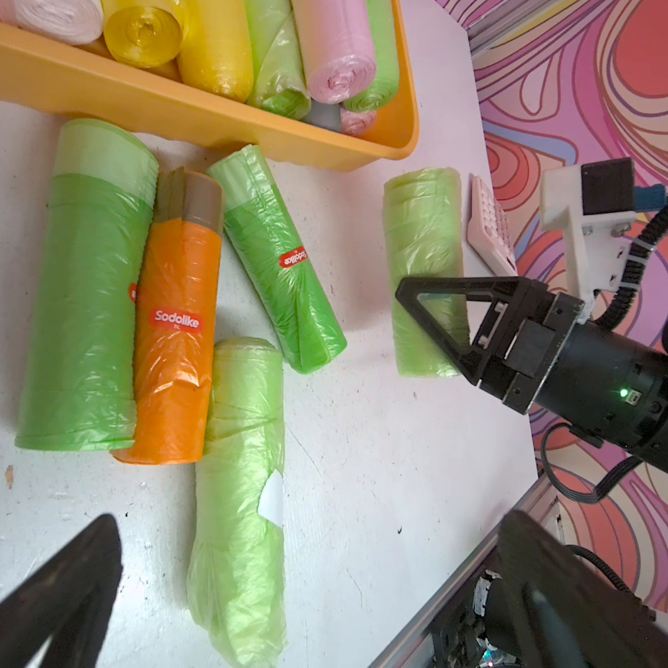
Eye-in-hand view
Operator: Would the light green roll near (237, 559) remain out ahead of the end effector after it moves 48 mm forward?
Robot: yep
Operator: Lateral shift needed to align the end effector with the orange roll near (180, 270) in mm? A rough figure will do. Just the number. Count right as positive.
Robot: -65
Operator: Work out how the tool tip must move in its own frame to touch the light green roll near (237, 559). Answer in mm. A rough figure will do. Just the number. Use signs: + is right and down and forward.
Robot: [-35, +104, +61]
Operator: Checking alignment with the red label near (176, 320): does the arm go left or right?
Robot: left
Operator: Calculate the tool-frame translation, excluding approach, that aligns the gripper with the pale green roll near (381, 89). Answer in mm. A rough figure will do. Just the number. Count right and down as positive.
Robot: [+58, -103]
